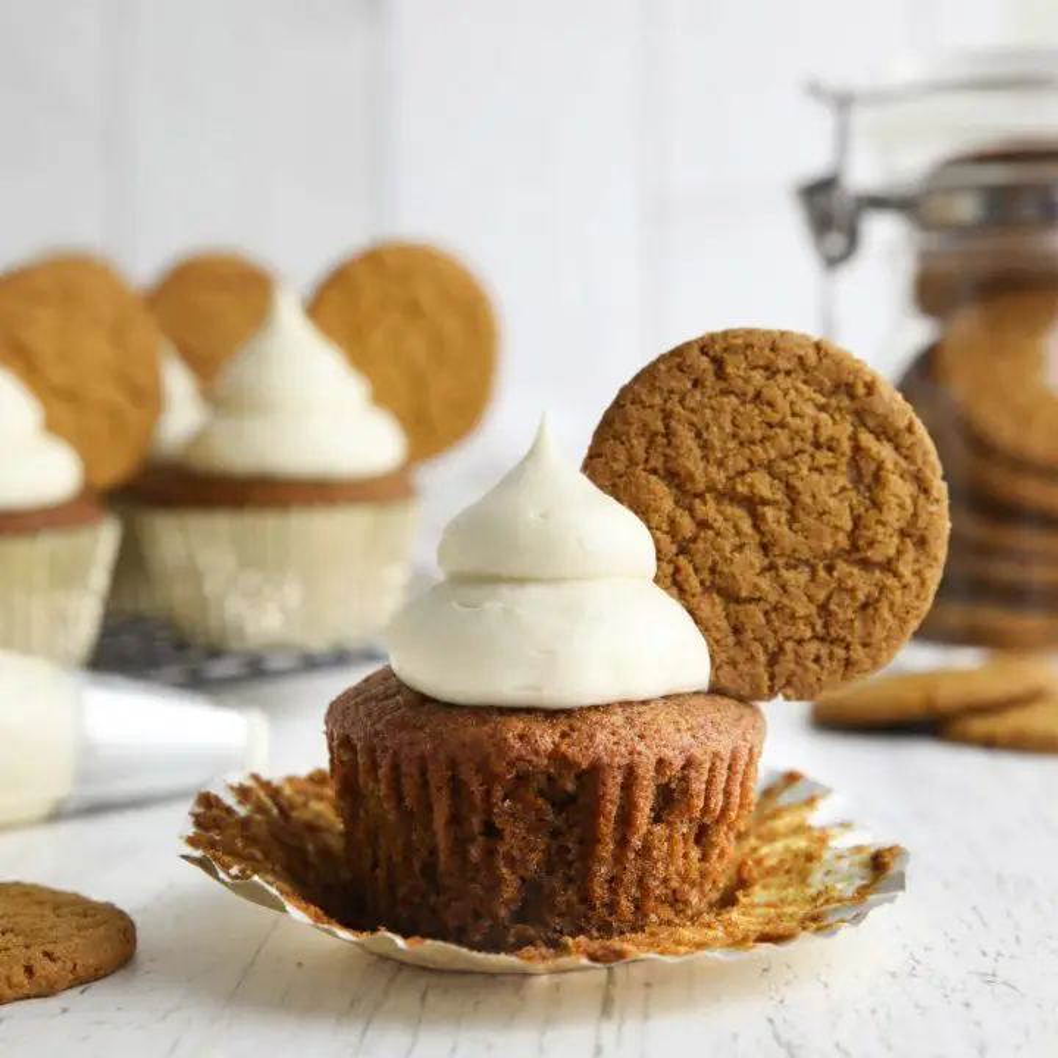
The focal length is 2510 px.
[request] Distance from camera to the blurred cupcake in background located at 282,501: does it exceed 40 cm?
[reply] yes
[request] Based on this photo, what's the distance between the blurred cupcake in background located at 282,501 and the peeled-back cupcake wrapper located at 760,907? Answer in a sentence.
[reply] The distance from the blurred cupcake in background located at 282,501 to the peeled-back cupcake wrapper located at 760,907 is 21.9 cm.
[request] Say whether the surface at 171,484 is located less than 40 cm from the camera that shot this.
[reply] no
